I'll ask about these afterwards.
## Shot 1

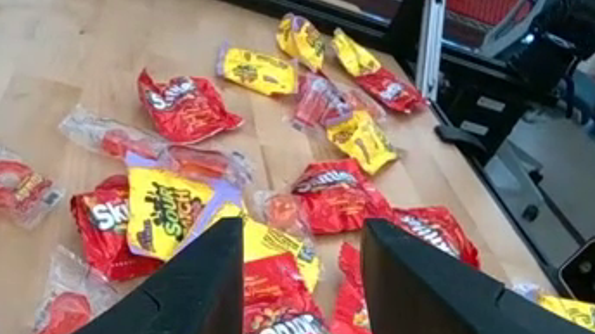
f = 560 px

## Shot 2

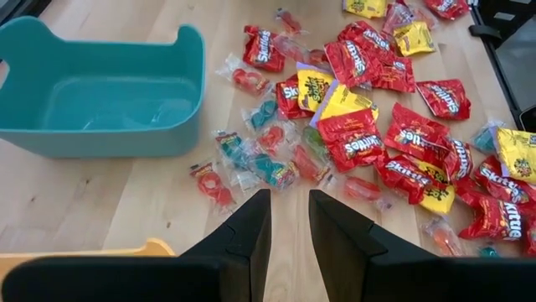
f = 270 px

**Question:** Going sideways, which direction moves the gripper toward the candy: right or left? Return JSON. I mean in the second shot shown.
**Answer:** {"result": "right"}

